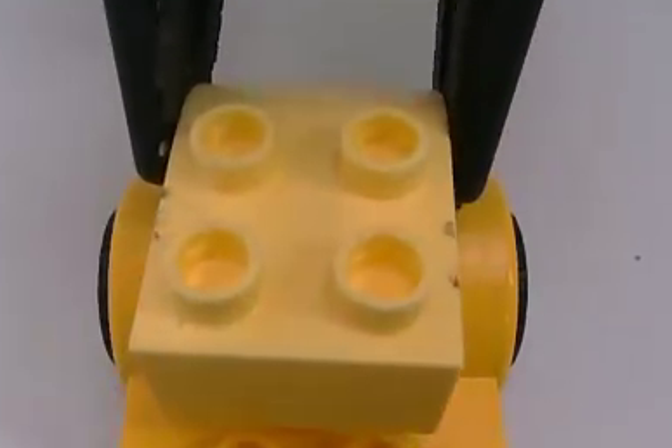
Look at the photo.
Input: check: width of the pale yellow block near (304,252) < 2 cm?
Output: nope
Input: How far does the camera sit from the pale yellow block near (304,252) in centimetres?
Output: approx. 7.0 cm
